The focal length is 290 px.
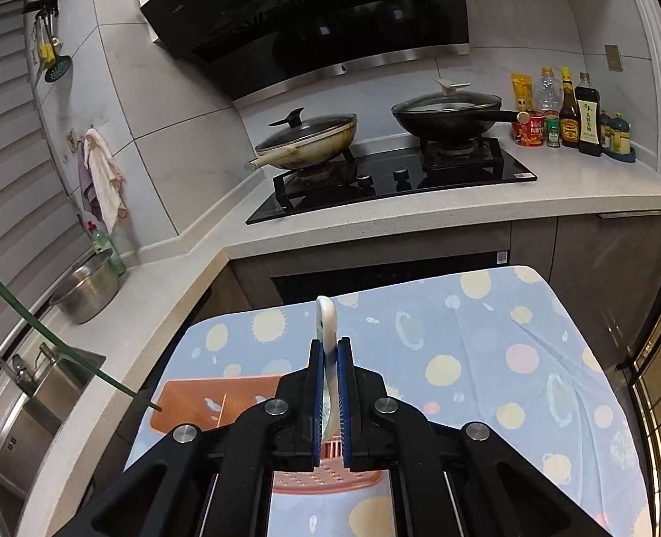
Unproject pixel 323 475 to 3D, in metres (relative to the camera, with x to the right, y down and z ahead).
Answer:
(-0.006, 0.182, 0.214)

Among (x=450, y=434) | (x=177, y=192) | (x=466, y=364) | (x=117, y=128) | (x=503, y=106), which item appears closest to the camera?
(x=450, y=434)

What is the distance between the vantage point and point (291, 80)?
2.939 feet

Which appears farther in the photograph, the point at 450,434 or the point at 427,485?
the point at 450,434

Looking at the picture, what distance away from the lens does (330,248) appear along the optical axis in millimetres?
660

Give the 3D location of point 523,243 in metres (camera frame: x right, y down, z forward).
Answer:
(0.427, -0.058, 0.549)

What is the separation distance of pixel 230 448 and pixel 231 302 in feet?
2.342

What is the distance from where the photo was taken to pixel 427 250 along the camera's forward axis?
612 millimetres

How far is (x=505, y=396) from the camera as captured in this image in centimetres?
27.3

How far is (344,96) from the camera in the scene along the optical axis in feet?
3.145

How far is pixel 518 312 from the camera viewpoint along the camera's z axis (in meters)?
0.362

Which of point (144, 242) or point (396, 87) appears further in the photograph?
point (396, 87)

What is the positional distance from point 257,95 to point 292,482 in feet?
3.786

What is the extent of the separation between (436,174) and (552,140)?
0.498 metres

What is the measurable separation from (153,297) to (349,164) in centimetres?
69.7

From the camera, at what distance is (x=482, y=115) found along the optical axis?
52.2 centimetres

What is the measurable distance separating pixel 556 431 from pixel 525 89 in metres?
1.068

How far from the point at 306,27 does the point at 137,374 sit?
1.020 meters

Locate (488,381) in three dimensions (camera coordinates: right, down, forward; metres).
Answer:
(0.189, 0.134, 0.298)

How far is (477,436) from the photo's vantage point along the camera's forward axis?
2.39 inches

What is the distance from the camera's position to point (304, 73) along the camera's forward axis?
873 millimetres

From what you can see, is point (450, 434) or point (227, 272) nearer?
point (450, 434)

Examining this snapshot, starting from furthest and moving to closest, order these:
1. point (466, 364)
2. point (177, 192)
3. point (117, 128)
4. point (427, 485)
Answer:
point (177, 192), point (117, 128), point (466, 364), point (427, 485)
